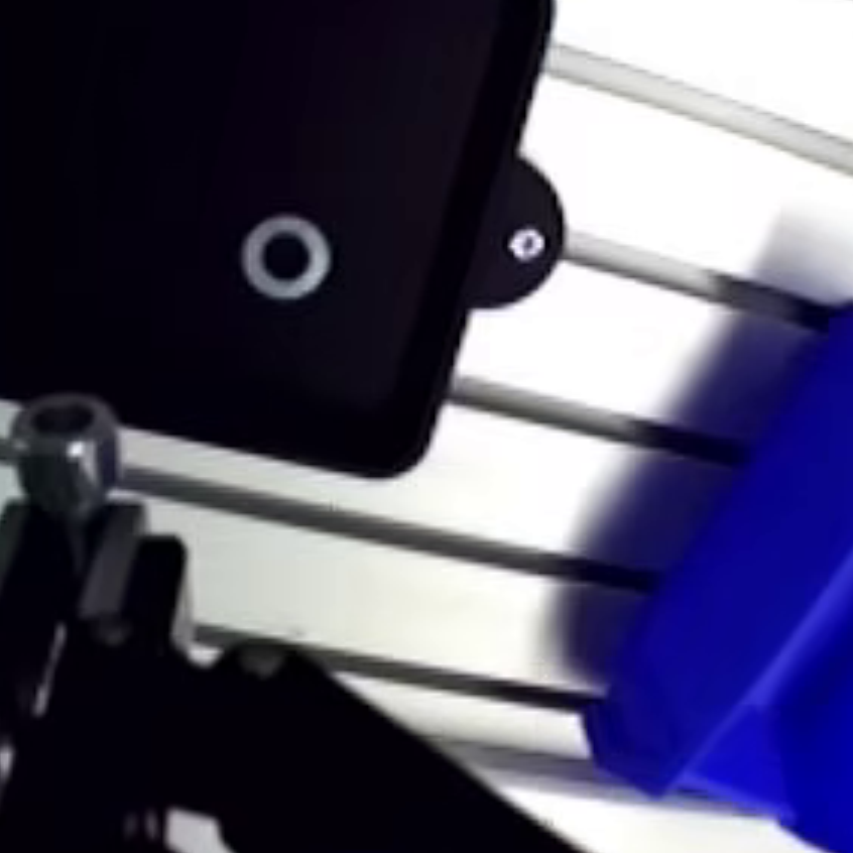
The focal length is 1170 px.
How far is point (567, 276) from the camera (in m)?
0.324
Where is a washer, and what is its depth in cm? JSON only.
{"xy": [285, 225], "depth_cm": 31.0}
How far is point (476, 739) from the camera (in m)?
0.391
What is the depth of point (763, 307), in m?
0.334
